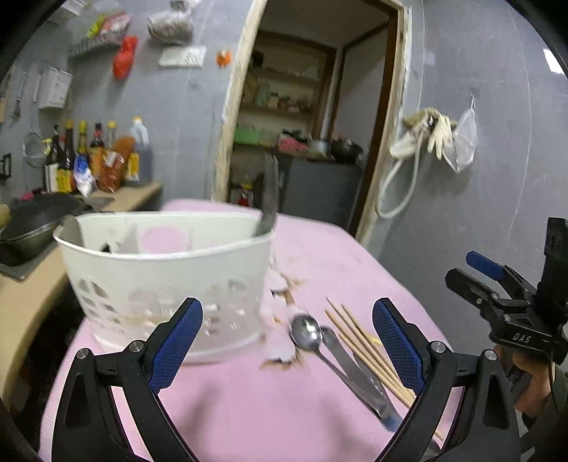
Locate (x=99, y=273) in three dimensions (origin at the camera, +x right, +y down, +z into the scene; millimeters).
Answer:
(-124, 23, 104)

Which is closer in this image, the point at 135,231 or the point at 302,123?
the point at 135,231

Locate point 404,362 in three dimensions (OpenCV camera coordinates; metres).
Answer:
(0.047, 0.048, 0.067)

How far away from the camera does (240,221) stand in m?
0.19

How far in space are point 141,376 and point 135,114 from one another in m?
0.89

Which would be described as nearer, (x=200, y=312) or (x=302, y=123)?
(x=200, y=312)

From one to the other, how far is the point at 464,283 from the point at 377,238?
97.6 cm

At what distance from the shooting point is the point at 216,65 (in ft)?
1.87

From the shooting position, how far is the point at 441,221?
70.8 centimetres

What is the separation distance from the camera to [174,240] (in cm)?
18.2

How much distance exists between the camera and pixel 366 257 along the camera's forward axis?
448 millimetres

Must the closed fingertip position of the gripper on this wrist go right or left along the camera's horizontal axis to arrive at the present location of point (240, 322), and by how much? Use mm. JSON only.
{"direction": "left", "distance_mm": 38}

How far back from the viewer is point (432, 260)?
2.436 ft

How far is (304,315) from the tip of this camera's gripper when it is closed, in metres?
0.13

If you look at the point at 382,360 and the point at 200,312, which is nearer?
the point at 200,312

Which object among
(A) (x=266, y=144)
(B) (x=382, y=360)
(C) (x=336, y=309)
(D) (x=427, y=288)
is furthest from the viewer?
(A) (x=266, y=144)

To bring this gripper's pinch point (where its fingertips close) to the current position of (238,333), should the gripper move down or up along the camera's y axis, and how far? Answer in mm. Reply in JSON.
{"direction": "down", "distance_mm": 49}

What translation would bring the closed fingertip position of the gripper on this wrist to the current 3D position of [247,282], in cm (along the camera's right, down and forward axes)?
(-2.8, -0.3, 2.7)

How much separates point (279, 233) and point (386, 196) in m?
0.72

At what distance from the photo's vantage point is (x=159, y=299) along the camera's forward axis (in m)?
0.13

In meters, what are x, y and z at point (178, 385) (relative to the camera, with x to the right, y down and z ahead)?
(-0.094, 0.128, 0.143)

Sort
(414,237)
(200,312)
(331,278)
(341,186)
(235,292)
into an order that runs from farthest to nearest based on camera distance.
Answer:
(341,186) > (414,237) > (331,278) > (235,292) > (200,312)

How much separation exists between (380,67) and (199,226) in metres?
1.59

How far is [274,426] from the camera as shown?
128 mm

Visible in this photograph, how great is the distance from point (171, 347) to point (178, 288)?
0.06 meters

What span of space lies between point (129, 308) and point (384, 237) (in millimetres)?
1114

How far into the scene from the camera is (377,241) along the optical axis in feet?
3.45
